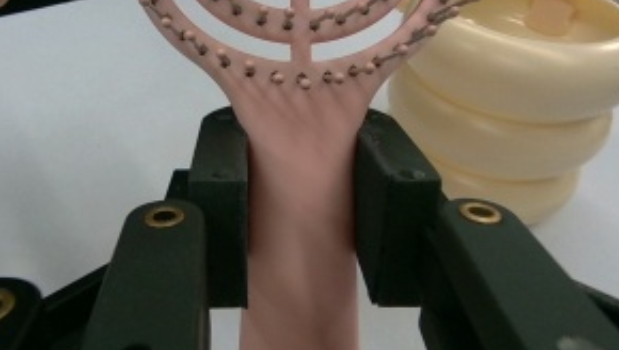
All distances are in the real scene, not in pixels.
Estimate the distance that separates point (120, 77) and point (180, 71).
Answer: 4.4 cm
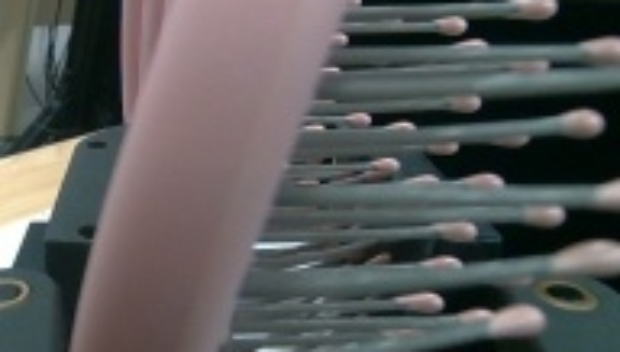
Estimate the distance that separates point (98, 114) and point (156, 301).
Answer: 157.5 cm
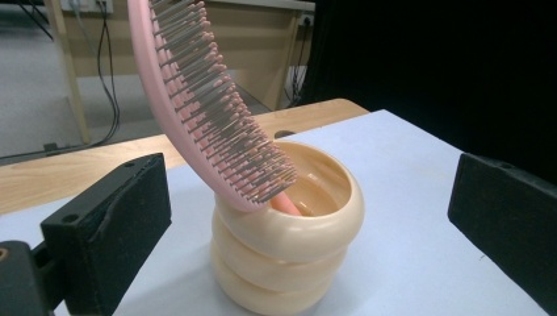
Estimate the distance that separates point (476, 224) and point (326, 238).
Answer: 9.1 cm
